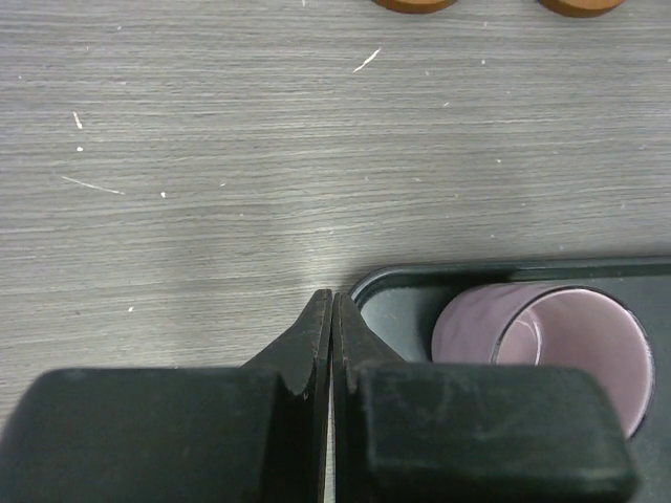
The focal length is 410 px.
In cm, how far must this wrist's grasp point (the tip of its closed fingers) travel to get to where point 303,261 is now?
11.7

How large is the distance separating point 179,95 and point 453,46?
0.19m

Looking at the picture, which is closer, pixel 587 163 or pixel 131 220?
pixel 131 220

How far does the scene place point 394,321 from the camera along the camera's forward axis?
0.887ft

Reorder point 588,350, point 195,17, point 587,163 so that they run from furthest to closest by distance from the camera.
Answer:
point 587,163 > point 195,17 > point 588,350

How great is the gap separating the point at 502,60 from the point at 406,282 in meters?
0.17

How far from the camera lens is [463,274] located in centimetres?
25.7

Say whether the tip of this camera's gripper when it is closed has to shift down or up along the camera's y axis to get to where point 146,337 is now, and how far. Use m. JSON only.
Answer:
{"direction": "down", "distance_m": 0.035}

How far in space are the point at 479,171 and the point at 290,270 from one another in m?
0.15

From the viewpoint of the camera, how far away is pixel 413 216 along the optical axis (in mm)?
275

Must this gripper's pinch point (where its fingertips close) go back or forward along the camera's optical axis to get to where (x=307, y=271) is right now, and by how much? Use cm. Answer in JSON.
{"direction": "forward", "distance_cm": 11.5}

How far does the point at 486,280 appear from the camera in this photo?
0.894 ft

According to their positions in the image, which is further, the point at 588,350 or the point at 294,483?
the point at 588,350

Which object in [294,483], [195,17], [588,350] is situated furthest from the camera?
[195,17]

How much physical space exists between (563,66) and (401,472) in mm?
345

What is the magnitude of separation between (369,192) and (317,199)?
0.04 meters

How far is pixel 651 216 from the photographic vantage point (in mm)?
302

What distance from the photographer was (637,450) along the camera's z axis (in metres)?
0.29

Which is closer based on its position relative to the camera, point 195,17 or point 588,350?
point 588,350

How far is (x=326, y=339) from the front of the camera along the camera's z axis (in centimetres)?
9.9

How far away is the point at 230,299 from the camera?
0.842 feet

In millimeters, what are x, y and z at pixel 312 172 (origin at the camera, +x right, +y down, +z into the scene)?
(-15, -53, 266)

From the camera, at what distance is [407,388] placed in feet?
0.11

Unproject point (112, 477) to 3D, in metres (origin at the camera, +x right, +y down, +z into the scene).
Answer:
(-0.016, 0.016, 0.029)

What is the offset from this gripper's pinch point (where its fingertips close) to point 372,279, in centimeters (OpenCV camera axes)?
(2.4, -0.2, 9.5)

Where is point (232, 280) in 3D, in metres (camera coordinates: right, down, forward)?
(-0.065, 0.017, 0.257)
